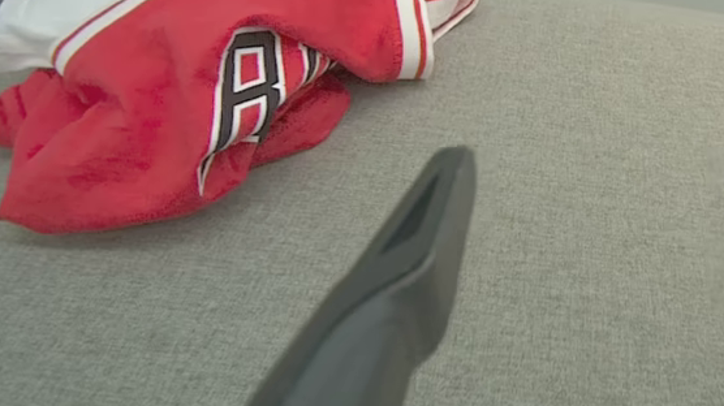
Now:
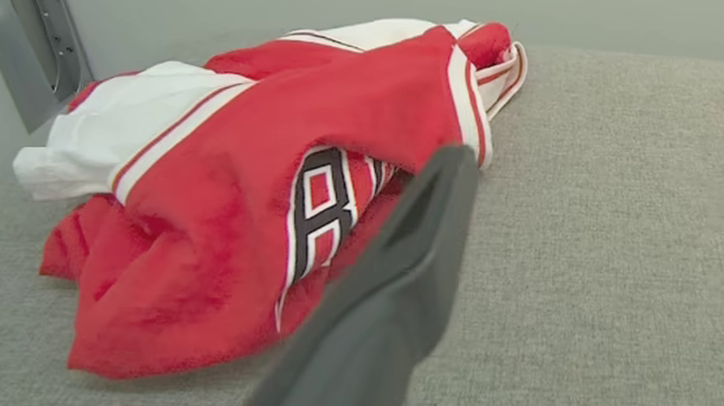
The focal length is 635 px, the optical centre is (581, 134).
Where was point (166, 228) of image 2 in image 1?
[100, 97]
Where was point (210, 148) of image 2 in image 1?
[147, 24]
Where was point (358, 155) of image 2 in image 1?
[292, 41]
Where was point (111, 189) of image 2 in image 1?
[51, 61]
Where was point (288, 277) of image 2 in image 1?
[211, 143]
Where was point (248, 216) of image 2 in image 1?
[177, 86]
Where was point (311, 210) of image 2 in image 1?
[240, 85]
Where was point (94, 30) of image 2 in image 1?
out of view
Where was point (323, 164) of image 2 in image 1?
[255, 45]
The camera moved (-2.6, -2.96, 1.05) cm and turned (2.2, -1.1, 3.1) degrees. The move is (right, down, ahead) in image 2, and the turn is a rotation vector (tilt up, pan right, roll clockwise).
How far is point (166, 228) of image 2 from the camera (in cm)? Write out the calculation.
Match in image 1: (100, 97)
Lens distortion: too large to triangulate
Depth by eye ≈ 23.1 cm
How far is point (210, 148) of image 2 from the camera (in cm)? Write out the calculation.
Match in image 1: (147, 24)
Lens distortion: too large to triangulate
Depth by eye ≈ 23.6 cm
